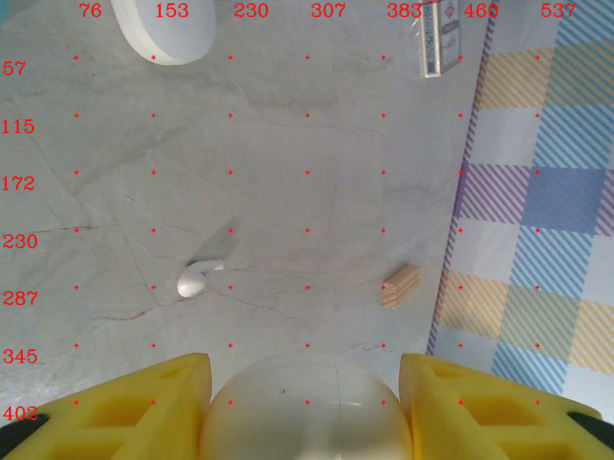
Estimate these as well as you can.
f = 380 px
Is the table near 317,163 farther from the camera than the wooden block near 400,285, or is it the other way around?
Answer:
wooden block
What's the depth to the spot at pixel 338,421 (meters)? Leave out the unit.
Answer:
0.073
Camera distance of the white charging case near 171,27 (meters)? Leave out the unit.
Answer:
0.160
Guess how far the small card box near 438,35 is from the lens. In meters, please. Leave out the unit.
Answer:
0.377
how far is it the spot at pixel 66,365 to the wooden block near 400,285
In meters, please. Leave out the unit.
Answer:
0.317
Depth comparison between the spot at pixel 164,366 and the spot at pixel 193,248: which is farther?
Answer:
spot at pixel 193,248
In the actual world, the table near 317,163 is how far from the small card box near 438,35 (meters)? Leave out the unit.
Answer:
0.212
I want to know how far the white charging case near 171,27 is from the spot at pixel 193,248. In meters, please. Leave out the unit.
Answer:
0.112
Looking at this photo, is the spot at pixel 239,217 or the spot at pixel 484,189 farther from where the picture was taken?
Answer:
spot at pixel 484,189
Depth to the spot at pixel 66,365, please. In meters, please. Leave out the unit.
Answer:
0.173
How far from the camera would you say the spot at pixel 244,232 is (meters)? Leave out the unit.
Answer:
0.243
